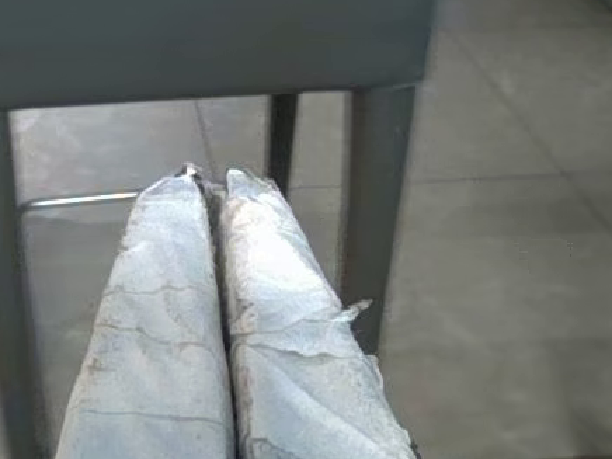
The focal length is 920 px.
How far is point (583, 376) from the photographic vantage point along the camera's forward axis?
126.7 centimetres

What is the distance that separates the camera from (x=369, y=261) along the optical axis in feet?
2.769

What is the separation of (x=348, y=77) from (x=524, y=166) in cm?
101.0

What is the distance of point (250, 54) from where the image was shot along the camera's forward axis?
689 millimetres

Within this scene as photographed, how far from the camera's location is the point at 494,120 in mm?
1808

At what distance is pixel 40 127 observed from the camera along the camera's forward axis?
166.6cm

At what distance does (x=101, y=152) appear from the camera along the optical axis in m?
1.611

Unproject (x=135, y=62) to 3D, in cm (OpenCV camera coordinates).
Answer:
(-12.7, -12.3, 66.8)

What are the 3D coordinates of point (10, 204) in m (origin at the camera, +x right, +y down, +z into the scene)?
(-0.238, -0.020, 0.712)

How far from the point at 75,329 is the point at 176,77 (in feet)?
2.091

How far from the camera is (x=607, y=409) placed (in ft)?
4.015

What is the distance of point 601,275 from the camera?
1.452 metres

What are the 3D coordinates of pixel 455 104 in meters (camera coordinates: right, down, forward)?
(0.272, -0.236, 1.838)

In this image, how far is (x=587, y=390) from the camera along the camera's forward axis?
124.8 centimetres
